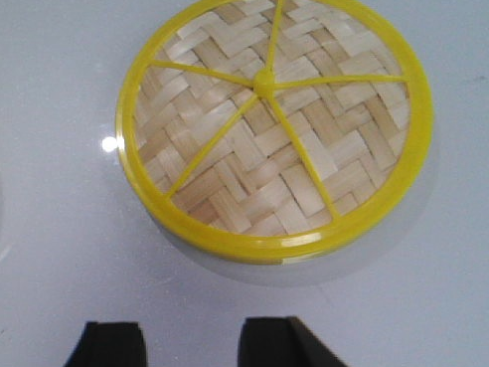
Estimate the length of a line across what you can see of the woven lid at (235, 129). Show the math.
Actual span ≈ 21.6 cm
Edge pixels: (117, 129), (430, 129)
Span in the image = 430 − 117 = 313 px
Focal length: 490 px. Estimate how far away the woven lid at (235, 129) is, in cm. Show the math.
Depth = focal length × actual span ÷ span in the image = 490 × 21.6 ÷ 313 = 33.8 cm
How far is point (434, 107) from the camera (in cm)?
35.2
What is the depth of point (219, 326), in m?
0.324
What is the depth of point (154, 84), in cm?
36.7
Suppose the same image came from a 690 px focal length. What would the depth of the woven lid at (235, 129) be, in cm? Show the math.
Depth = focal length × actual span ÷ span in the image = 690 × 21.6 ÷ 313 = 47.6 cm
